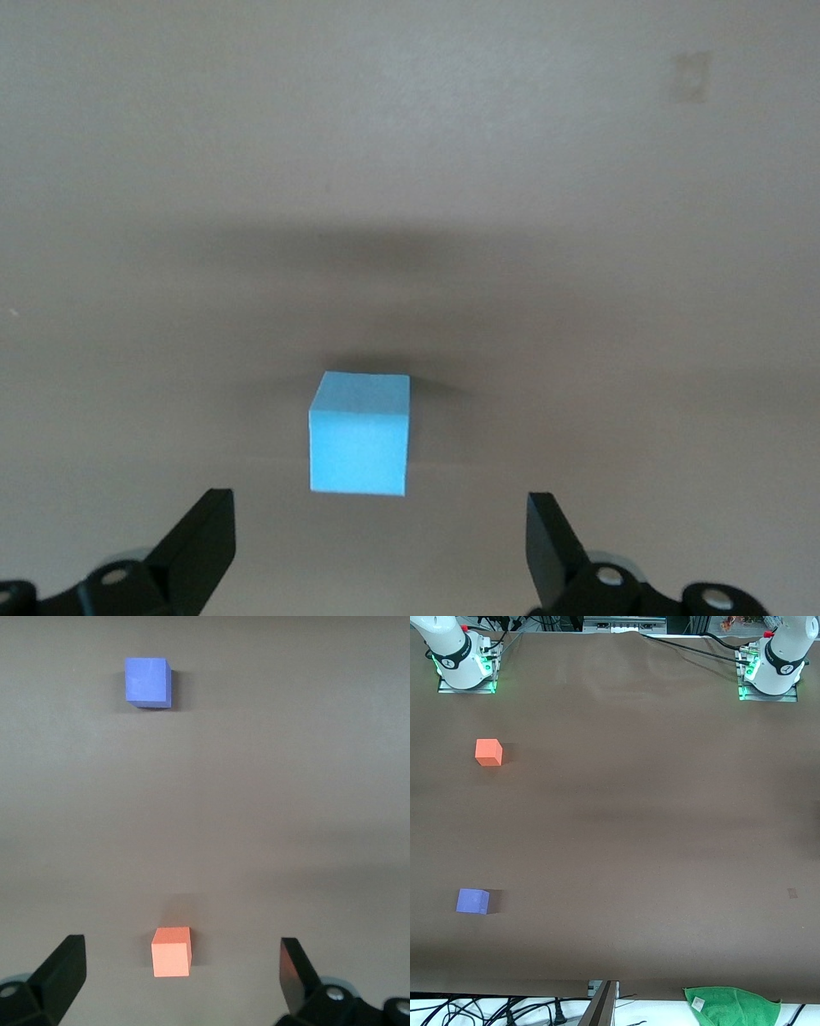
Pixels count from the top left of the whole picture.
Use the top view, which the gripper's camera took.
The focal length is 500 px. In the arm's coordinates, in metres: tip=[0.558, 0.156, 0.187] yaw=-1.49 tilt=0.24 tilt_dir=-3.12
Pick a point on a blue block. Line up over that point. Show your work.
Blue block: at (361, 434)
Spot straight below the gripper: (401, 317)
Error right in the image ≈ -0.023 m
Error up in the image ≈ -0.052 m
Image right, in the arm's axes = (cos(yaw), sin(yaw)) = (cos(-1.49), sin(-1.49)) = (0.081, -0.997)
Image up, in the arm's axes = (-sin(yaw), cos(yaw)) = (0.997, 0.081)
Move = error right × image right + error up × image up = -0.023 × (0.081, -0.997) + (-0.052) × (0.997, 0.081) = (-0.054, 0.019) m
Target = tip + move = (0.558, 0.156) + (-0.054, 0.019) = (0.504, 0.175) m
Distance to move = √((-0.054)² + 0.019²) = 0.057 m
Lined up before the move (within 0.02 m)? 0.057 ≥ 0.02, so no
